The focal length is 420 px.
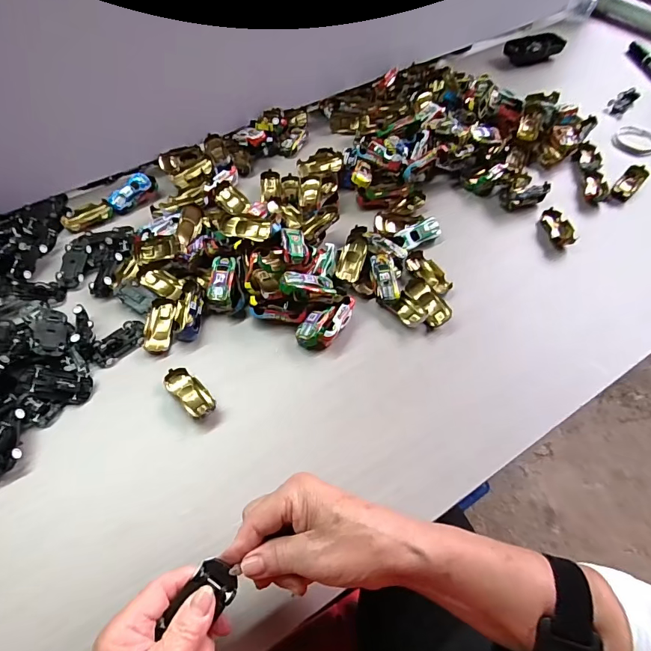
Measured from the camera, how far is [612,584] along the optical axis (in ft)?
0.858

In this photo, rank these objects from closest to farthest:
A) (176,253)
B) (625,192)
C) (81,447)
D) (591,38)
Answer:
(81,447) < (176,253) < (625,192) < (591,38)

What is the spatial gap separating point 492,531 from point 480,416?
30.48 inches

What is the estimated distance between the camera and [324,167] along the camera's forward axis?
580mm

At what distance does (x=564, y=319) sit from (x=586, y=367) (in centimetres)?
6.6

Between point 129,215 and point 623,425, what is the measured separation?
134.3 cm

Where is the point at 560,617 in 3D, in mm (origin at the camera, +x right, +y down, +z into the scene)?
(137, 172, 245)

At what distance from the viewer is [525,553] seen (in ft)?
0.869

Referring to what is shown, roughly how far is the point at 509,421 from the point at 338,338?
0.191 m

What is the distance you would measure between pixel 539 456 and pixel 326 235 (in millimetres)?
953

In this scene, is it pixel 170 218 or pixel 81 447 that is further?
pixel 170 218

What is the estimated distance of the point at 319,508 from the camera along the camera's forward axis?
25.9cm

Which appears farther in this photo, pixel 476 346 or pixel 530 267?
pixel 530 267

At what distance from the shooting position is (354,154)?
603 mm

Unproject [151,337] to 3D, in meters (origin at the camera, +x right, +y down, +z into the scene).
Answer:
(-0.192, 0.014, 0.442)

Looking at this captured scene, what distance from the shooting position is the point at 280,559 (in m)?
0.258

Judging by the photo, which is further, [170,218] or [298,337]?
[170,218]

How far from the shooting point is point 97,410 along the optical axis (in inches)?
15.62

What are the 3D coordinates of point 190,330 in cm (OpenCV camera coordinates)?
(-14.7, 0.6, 43.8)

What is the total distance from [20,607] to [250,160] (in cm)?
57.8

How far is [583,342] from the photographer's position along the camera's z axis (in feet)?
1.577

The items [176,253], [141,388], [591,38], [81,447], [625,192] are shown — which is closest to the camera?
[81,447]

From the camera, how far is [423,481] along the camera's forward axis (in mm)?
383
